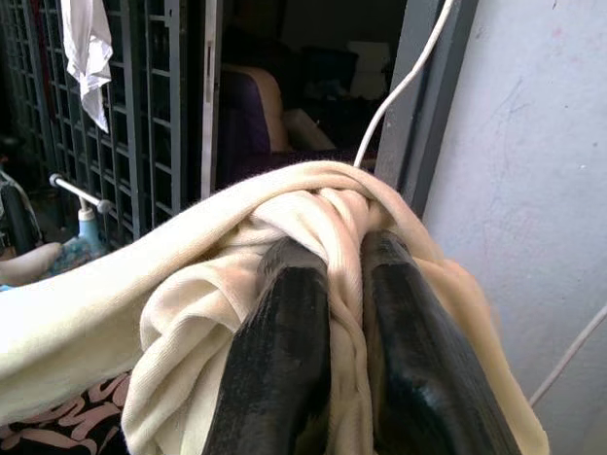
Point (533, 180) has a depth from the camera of 53.1 cm.
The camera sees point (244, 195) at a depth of 9.1 cm.
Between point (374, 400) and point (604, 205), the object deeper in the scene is point (604, 205).
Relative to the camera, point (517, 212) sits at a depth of 55.5 cm.
